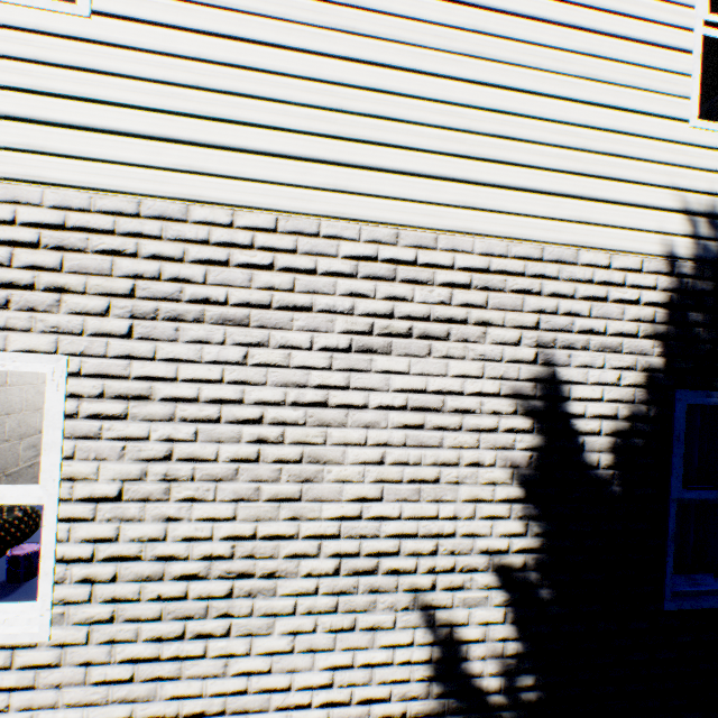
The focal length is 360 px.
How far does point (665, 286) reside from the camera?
2.60 meters

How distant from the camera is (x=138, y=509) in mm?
2082

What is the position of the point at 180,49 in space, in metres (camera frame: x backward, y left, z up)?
(-2.11, 1.05, 1.82)

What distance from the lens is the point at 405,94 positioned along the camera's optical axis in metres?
2.31

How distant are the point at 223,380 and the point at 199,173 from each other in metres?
1.24

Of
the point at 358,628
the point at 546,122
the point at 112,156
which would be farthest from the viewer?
the point at 546,122

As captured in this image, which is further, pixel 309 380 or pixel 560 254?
pixel 560 254

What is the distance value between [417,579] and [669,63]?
403 centimetres

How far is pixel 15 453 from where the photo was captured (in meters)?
5.41

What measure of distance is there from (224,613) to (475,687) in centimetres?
173

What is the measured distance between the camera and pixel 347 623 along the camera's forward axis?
2.26 meters

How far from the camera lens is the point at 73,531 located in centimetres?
203

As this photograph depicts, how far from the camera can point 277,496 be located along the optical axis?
86.5 inches

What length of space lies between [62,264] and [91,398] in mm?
775

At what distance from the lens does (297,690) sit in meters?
2.22

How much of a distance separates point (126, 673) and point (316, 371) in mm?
2054

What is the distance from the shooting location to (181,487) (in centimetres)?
212

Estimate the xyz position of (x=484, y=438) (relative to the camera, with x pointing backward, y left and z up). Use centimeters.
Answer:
(-239, -83, -53)

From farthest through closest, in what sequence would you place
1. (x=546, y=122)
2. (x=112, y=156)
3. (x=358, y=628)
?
(x=546, y=122), (x=358, y=628), (x=112, y=156)

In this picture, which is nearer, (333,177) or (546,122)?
(333,177)

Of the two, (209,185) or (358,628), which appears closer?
(209,185)

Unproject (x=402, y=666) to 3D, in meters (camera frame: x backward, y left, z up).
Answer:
(-2.31, -0.28, -1.99)

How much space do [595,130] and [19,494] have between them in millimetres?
4268
